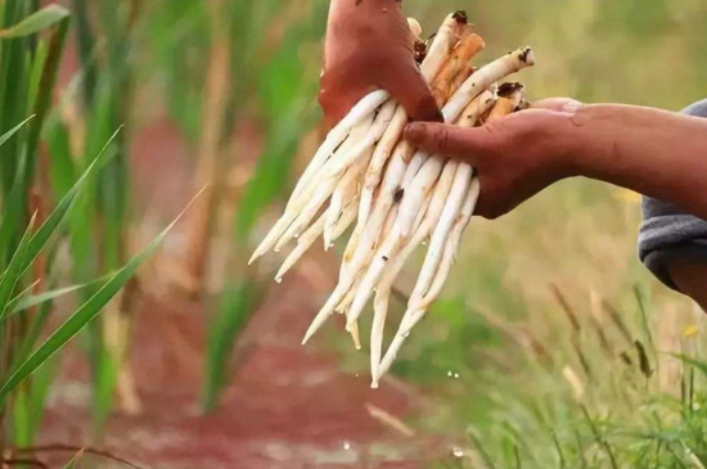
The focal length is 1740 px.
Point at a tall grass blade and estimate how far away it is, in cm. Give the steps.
Pixel: (66, 203)
Edges: (23, 271), (120, 129)
Size in the image = sqrt((120 - 23)^2 + (271 - 129)^2) = 172 px
Physical size ≈ 18.8 cm
Distance from the camera = focal length * physical size / size in the image = 1740 * 18.8 / 172 = 190.2 cm
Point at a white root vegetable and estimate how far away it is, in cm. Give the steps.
Pixel: (395, 189)
Edges: (305, 341), (474, 35)
Size in the image = sqrt((474 - 305)^2 + (341 - 35)^2) = 350 px
Physical size ≈ 34.5 cm
Distance from the camera = focal length * physical size / size in the image = 1740 * 34.5 / 350 = 171.5 cm
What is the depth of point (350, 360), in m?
2.797
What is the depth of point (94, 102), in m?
2.699
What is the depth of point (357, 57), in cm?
168.9
